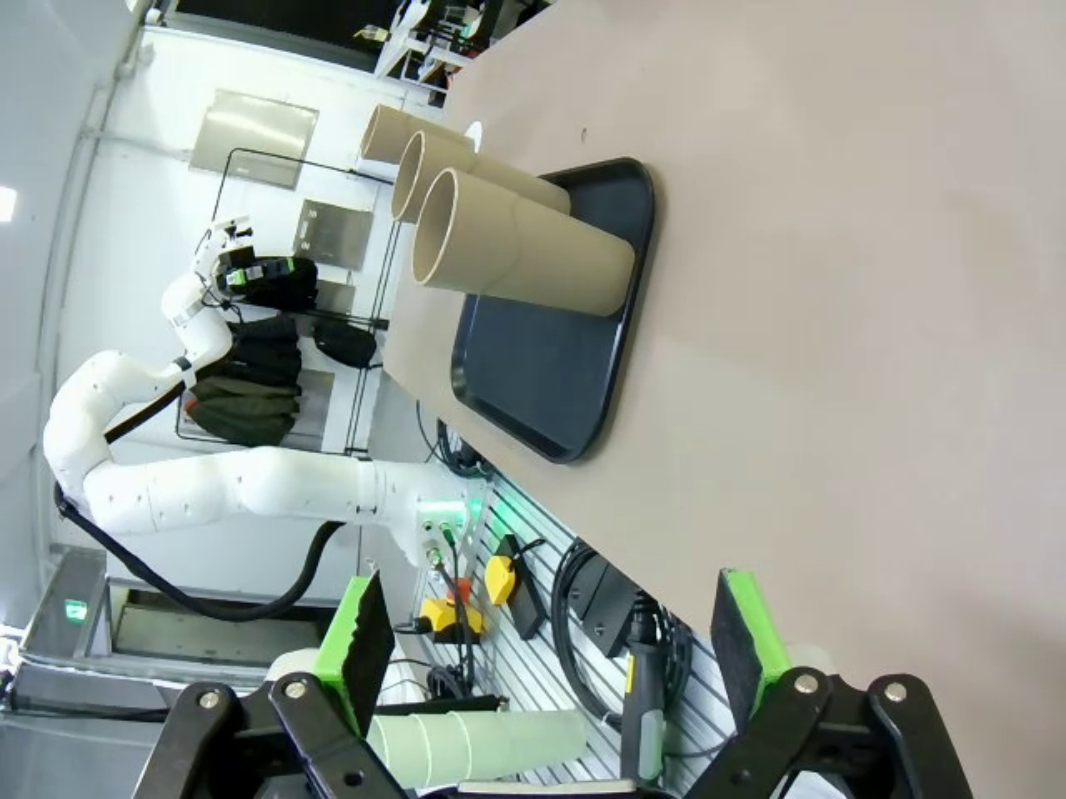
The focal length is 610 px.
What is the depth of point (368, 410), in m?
4.459
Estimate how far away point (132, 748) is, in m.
2.313
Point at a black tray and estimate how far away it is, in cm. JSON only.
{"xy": [535, 367], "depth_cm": 58.9}
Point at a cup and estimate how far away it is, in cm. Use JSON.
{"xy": [487, 240], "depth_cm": 38.8}
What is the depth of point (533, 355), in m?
0.592
